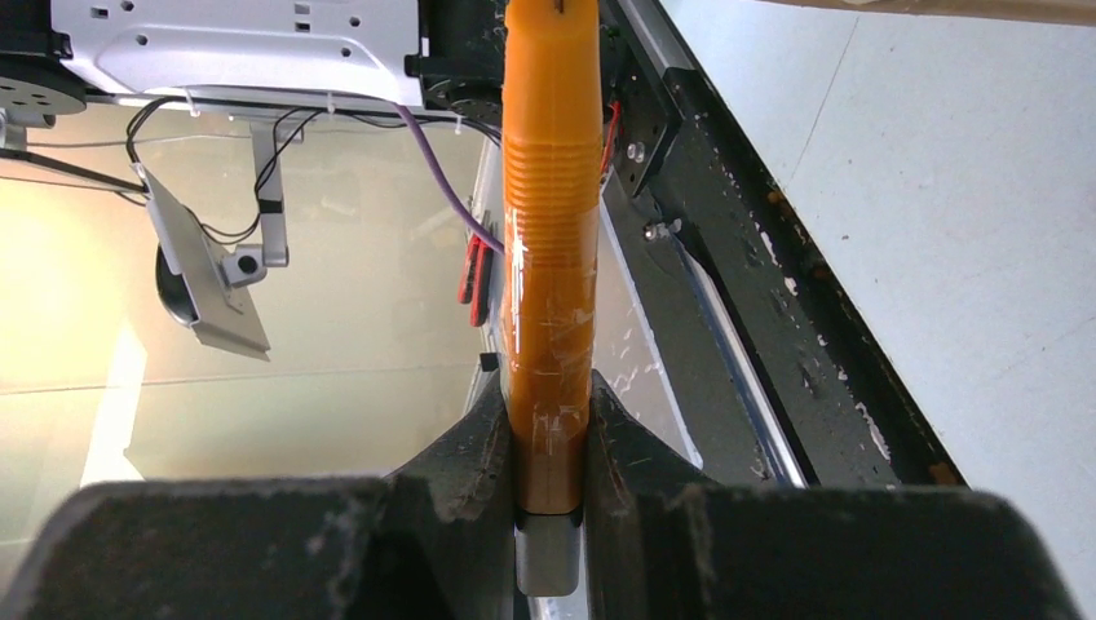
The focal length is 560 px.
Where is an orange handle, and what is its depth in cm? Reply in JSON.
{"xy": [553, 65], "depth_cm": 8.3}
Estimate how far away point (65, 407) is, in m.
1.418
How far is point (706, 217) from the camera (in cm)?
32.0
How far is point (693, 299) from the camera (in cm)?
32.7
